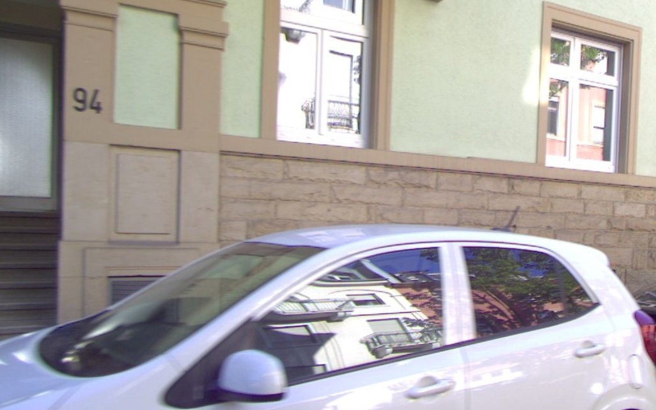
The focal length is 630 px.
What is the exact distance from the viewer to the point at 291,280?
7.65 feet

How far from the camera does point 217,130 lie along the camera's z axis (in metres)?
6.33

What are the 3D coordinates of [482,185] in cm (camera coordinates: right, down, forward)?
(191, -24, 759)

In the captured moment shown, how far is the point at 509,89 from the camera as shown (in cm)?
780

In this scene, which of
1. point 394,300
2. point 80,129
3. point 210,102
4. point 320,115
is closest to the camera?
point 394,300

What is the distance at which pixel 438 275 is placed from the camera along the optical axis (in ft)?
8.58

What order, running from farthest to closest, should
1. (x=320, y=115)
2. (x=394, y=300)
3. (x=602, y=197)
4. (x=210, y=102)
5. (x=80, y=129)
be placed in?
(x=602, y=197)
(x=320, y=115)
(x=210, y=102)
(x=80, y=129)
(x=394, y=300)

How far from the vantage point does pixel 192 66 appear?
20.8 feet

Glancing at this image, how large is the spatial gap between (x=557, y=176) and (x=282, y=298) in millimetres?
6501

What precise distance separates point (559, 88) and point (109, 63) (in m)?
5.99

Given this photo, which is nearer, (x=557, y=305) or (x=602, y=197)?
(x=557, y=305)

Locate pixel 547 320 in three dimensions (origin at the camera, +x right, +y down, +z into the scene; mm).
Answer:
(1014, 510, 2777)

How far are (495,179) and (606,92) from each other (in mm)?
2587

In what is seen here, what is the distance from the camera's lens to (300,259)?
2370 mm

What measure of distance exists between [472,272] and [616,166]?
7.04 m

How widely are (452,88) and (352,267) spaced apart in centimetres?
547

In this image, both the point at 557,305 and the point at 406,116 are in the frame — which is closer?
the point at 557,305

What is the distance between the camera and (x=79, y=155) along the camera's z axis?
5.94 metres

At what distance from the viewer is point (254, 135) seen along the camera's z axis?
6467 mm

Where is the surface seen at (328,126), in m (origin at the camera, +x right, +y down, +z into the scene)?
(0.02, -0.83, 7.10)

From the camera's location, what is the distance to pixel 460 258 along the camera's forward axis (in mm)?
2671

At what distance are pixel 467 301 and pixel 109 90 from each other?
4416 mm

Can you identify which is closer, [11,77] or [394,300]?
[394,300]
